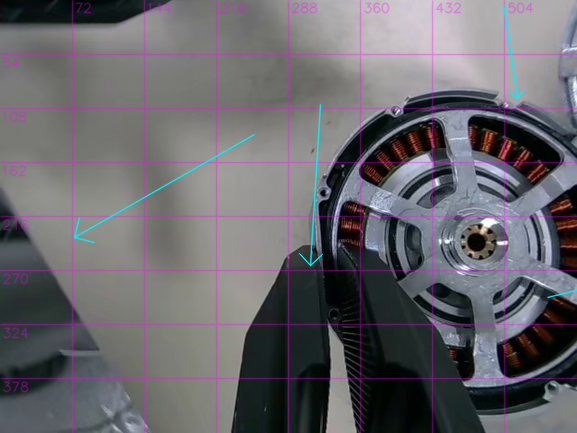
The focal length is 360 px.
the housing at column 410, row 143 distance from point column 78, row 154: 12.5 cm
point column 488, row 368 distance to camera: 8.7 cm
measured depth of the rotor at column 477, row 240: 9.0 cm
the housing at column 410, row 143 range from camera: 9.8 cm
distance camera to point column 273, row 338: 6.4 cm
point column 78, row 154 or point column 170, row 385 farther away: point column 78, row 154
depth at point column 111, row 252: 13.3 cm
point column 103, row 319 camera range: 12.8 cm
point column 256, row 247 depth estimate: 12.9 cm
